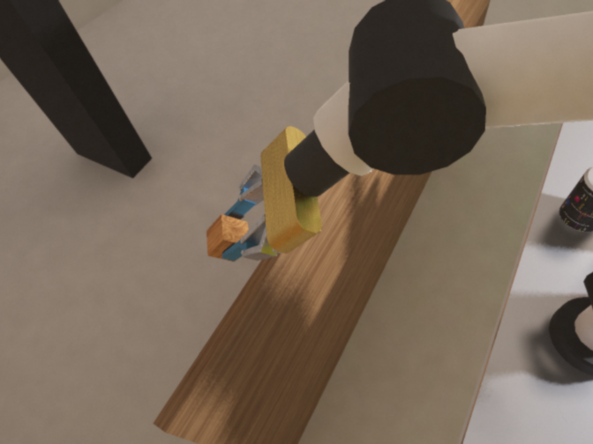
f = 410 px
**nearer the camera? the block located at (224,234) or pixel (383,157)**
Pixel (383,157).

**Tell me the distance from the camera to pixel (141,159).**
2067 mm.

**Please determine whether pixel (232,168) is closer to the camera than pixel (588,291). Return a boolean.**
False

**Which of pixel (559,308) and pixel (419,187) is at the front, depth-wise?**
Pixel (559,308).

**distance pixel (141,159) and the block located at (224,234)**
1804 mm.

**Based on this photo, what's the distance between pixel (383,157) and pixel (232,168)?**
1785 mm.

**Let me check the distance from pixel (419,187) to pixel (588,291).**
1134 mm.

